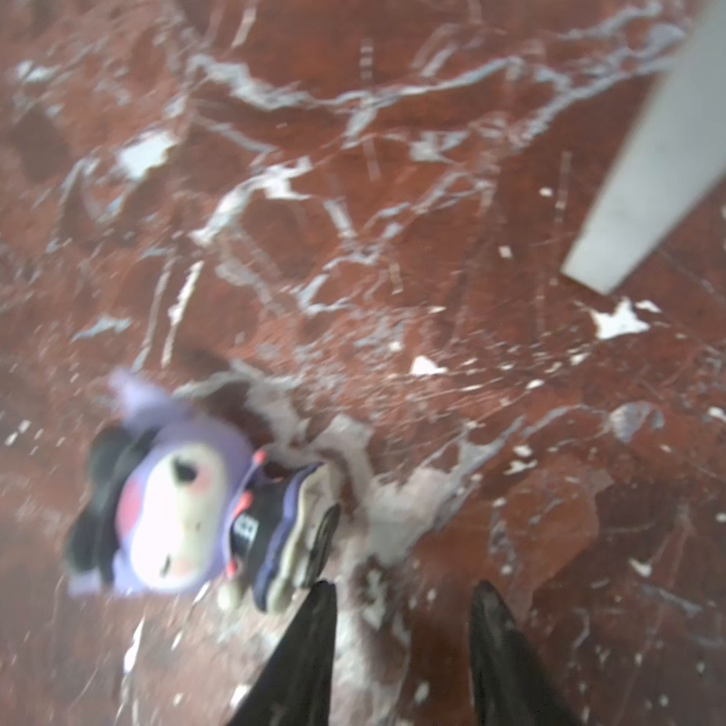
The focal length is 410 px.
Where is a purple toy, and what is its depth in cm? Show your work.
Location: (188, 518)
Endpoints: (90, 480), (329, 545)
Apparent size = sqrt((329 - 90)^2 + (545 - 480)^2) = 248 px
True size ≈ 5.5 cm
Depth = focal length * true size / apparent size = 410 * 5.5 / 248 = 9.1 cm
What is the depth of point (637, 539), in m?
0.10
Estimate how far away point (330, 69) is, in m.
0.13
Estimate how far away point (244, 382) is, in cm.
12.1
